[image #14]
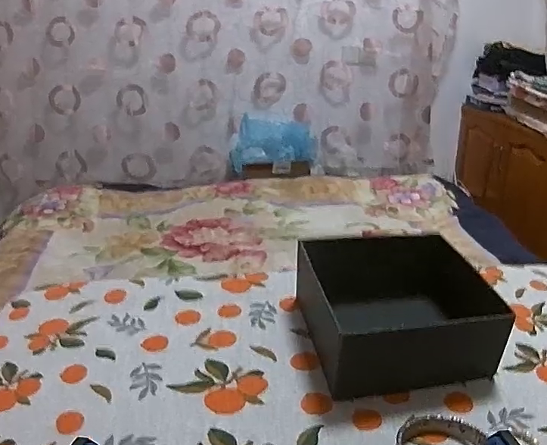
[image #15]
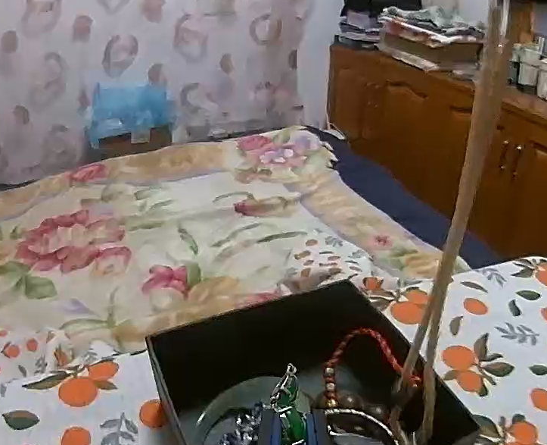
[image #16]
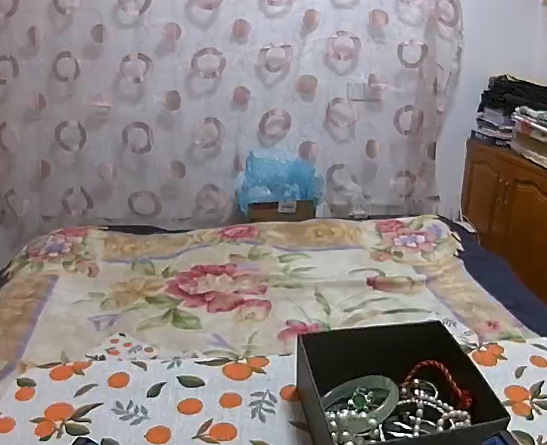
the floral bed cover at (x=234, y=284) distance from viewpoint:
120 cm
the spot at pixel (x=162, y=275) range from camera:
126 cm
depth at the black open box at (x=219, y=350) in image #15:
26 cm
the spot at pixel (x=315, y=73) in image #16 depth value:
211 cm
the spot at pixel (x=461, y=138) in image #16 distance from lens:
228 cm
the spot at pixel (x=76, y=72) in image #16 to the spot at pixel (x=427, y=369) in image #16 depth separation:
157 cm
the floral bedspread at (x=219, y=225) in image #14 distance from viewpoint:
130 cm
